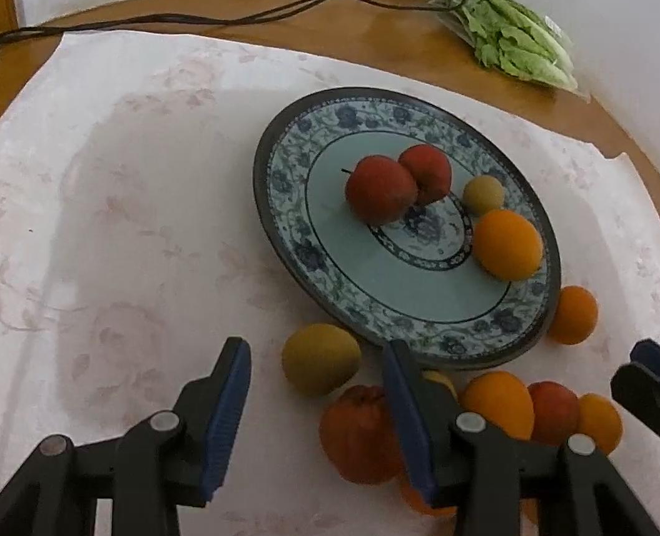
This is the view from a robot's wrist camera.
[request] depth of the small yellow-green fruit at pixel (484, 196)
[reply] Roughly 20.0 cm.
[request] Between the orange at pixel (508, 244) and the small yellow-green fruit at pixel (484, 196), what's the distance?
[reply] Roughly 4.0 cm.
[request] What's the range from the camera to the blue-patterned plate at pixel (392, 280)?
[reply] Roughly 17.1 cm.
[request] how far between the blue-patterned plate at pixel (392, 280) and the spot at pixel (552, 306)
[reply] Roughly 8.8 cm.
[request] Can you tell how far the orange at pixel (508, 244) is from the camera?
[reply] Roughly 17.3 cm.
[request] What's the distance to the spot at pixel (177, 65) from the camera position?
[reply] Roughly 21.6 cm.
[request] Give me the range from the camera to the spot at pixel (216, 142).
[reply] Roughly 18.8 cm.
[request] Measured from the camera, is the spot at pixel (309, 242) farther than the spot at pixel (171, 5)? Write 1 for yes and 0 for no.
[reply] 0
